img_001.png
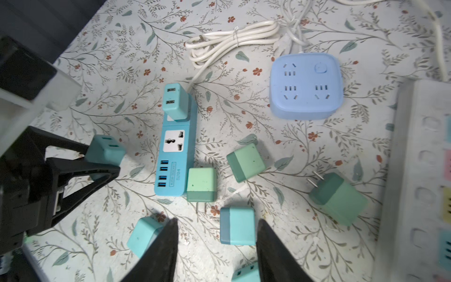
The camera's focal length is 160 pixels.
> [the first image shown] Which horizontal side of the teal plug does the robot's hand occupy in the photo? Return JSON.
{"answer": "left"}
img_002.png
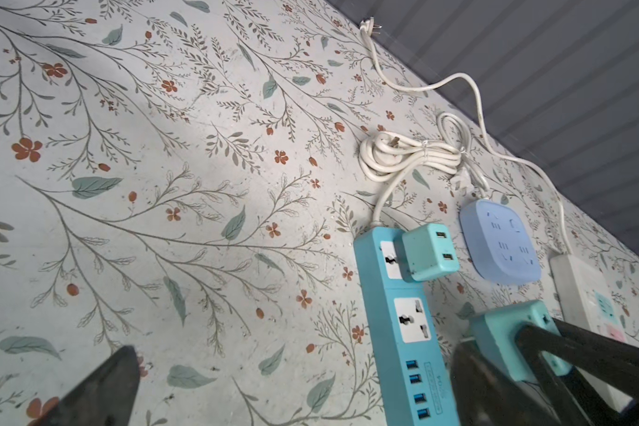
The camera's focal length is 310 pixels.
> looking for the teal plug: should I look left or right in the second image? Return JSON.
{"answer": "right"}
